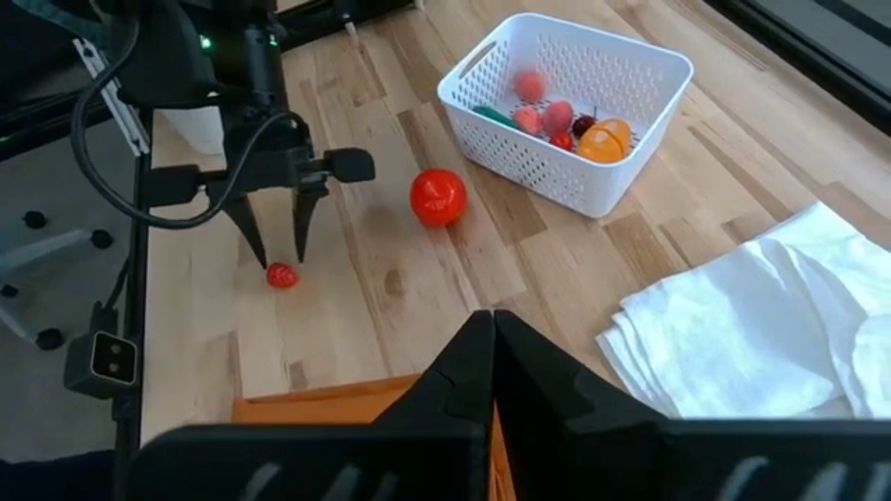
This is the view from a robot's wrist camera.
The red tomato-like ball located at [437, 187]: which way does the white cloth located at [753, 338] have to move to get there, right or left?
Options: left | right
left
Can you tell me if the orange cloth located at [348, 404] is right or left of the white cloth located at [753, 338] in this shot?
Options: right | left
left
Would a 2.6cm gap between the fingers be too small for the red tomato-like ball located at [437, 187]?
Options: Yes | No
Yes
To reach the red tomato-like ball located at [437, 187] in this image, which way should the orange cloth located at [348, 404] go vertically?
Options: down | up
up
The red tomato-like ball located at [437, 187] remains still. In the picture, must the white cloth located at [753, 338] travel down or up to get to it?
Options: up | down
up
